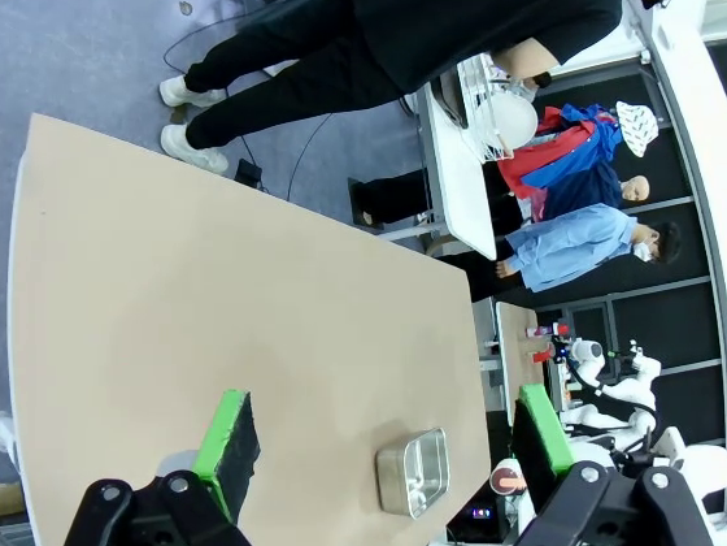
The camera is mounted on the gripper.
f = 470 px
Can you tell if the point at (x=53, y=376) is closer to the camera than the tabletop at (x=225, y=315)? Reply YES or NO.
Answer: YES
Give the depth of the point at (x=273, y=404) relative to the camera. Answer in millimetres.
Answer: 517 millimetres
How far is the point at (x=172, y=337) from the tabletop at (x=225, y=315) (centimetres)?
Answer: 7.6 centimetres
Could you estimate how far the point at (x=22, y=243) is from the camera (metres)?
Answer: 0.290 metres
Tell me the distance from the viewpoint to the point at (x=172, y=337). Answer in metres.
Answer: 0.410 metres
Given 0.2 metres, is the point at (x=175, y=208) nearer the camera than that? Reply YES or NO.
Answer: NO
